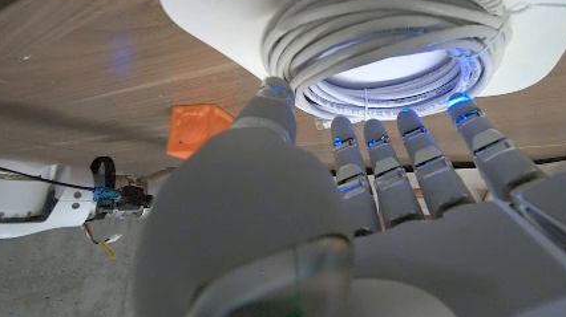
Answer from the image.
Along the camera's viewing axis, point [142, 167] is 912 mm out.
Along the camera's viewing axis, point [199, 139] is 358 mm out.
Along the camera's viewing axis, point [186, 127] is 365 mm out.
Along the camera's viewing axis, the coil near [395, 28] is 135 mm out.
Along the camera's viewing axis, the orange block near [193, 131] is 361 mm out.
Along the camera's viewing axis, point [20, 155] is 769 mm out.
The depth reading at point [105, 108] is 401 mm.
